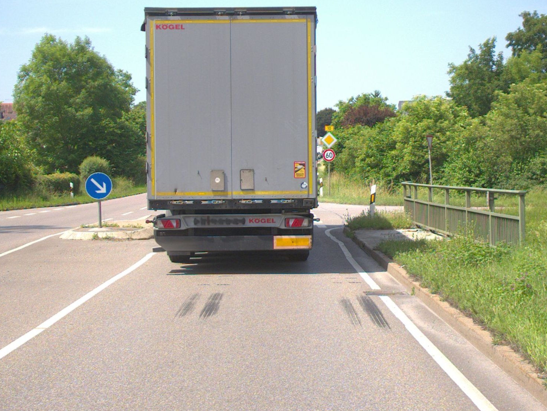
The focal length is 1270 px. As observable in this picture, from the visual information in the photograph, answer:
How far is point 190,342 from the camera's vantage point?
11386 mm

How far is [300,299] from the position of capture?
15.4 meters

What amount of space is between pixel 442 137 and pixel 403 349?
4218 cm

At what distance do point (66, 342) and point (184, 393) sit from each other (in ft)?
9.29

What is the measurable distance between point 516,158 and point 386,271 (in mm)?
38158

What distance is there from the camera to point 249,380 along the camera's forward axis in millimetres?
9488

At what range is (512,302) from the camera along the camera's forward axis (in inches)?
470

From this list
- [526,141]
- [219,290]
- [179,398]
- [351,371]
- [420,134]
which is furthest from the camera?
[420,134]

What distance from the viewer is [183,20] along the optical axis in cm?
1835

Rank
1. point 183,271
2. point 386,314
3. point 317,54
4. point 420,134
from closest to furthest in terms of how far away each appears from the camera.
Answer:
point 386,314 → point 317,54 → point 183,271 → point 420,134

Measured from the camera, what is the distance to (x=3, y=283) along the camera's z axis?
17.4 m

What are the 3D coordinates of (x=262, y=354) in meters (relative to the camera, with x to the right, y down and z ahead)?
(-0.09, 1.26, 10.81)

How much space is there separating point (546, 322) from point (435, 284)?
4.80 metres

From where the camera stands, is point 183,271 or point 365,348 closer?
point 365,348

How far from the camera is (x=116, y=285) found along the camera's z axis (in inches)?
668

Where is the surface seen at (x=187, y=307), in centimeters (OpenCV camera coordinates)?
(-99, 116, 1456)

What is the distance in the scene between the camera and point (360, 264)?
67.6 feet

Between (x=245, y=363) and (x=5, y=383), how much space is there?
198cm

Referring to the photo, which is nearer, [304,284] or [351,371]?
[351,371]

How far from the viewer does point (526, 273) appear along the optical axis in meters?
14.7

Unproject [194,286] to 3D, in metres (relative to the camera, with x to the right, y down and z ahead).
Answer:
(-1.07, 1.09, 17.27)

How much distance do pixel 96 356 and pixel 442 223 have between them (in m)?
16.2

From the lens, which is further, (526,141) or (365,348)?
(526,141)
